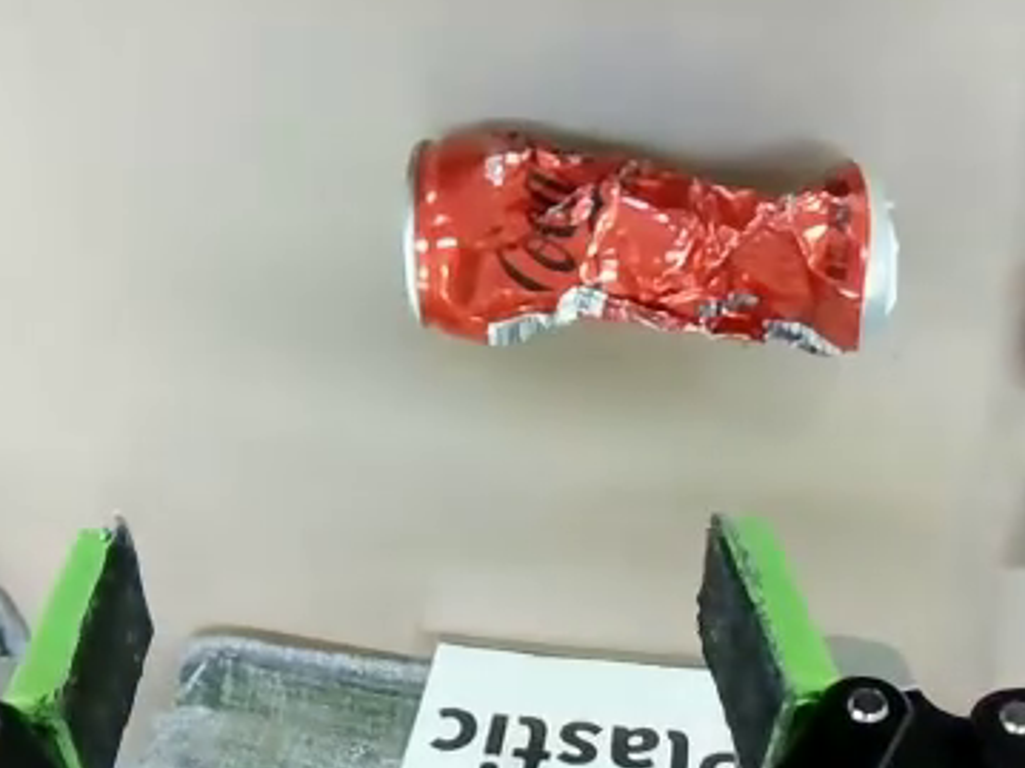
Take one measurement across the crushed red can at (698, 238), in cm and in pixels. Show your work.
Actual span ≈ 12.2 cm
Endpoints: (406, 231), (894, 244)
Apparent span = √((894 − 406)² + (244 − 231)²) = 488 px
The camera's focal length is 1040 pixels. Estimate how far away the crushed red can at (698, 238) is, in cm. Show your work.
Depth = focal length × actual span ÷ apparent span = 1040 × 12.2 ÷ 488 = 26.0 cm
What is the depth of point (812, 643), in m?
0.105
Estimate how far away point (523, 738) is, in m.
0.285
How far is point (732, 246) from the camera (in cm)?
24.5
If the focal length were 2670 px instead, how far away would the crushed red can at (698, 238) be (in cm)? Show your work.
Depth = focal length × actual span ÷ apparent span = 2670 × 12.2 ÷ 488 = 66.7 cm
